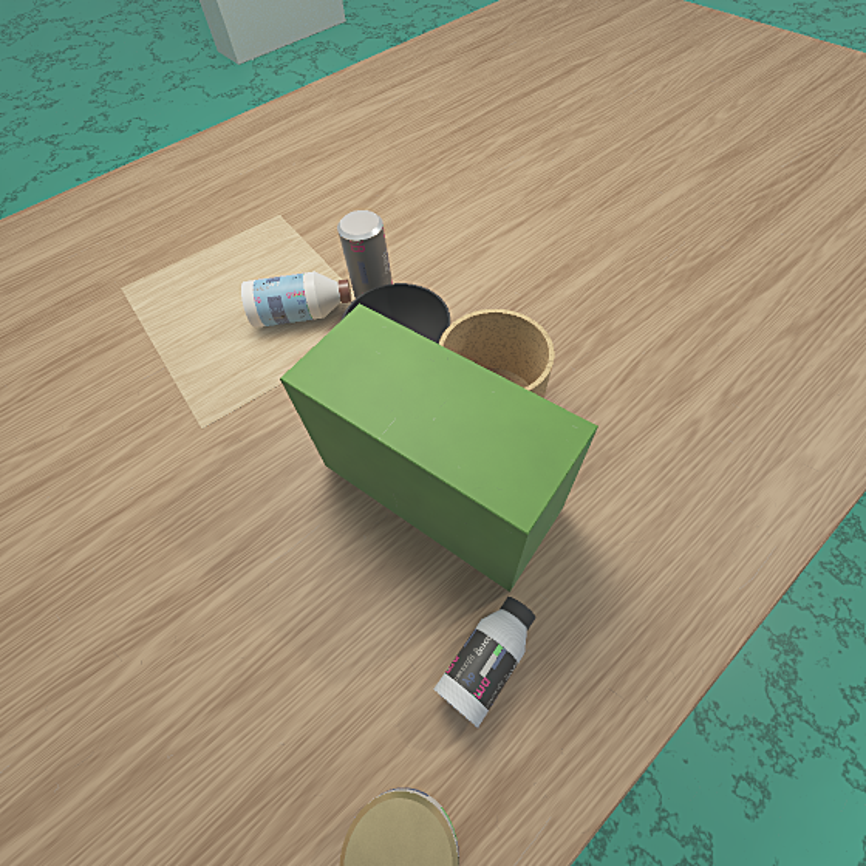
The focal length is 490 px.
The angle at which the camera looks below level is 58 degrees.
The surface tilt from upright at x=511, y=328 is 1 degree.
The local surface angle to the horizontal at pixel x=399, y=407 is 0 degrees.
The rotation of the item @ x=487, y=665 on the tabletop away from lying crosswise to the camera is 52 degrees.
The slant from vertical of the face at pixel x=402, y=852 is 90 degrees.
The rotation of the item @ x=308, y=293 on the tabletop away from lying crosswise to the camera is 8 degrees.
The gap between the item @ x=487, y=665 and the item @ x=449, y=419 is 1.1 cm.
